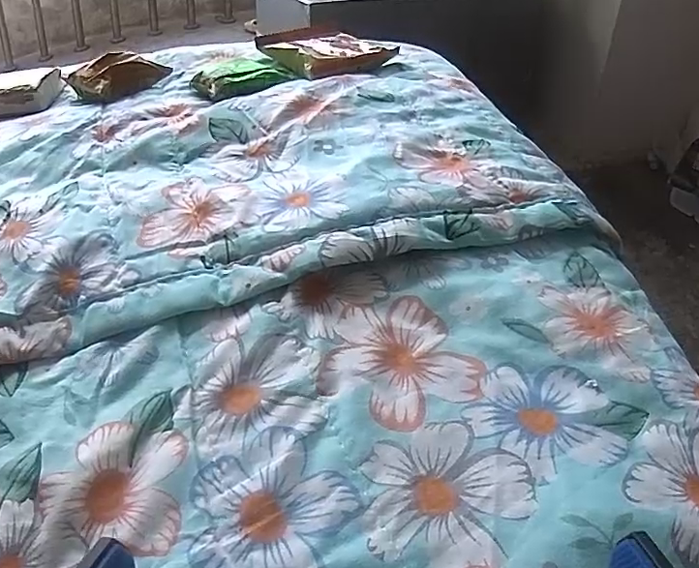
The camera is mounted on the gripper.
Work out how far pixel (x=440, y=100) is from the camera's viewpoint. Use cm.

44.8 cm from the camera.

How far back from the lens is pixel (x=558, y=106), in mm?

1416 mm, roughly.

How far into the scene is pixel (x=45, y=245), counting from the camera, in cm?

The camera is 30.0 cm from pixel (x=45, y=245).

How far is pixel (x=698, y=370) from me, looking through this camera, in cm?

The camera is 92.5 cm from pixel (x=698, y=370).

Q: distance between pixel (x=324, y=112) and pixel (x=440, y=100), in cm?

About 9.5 cm.

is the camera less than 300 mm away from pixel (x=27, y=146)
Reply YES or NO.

NO.

